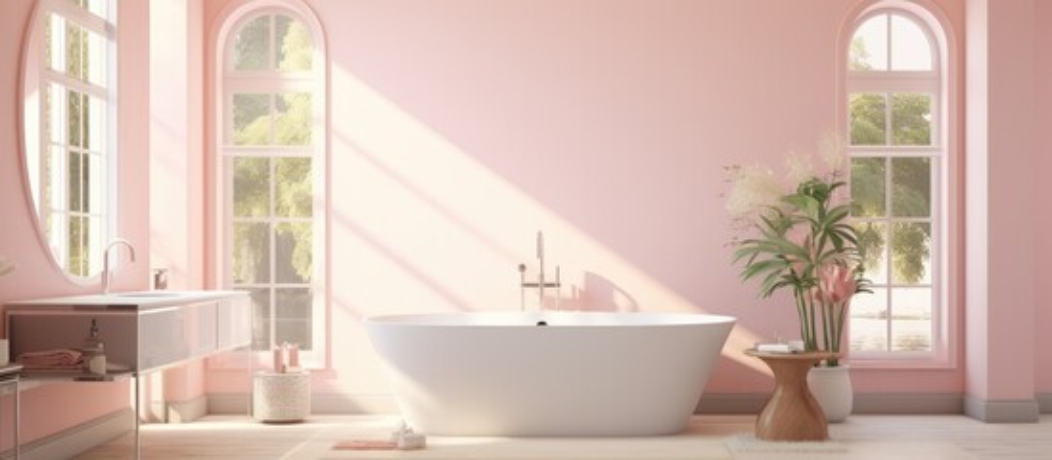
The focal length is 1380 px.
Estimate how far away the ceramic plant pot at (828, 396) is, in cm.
781.2
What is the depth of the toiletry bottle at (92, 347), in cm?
571.5
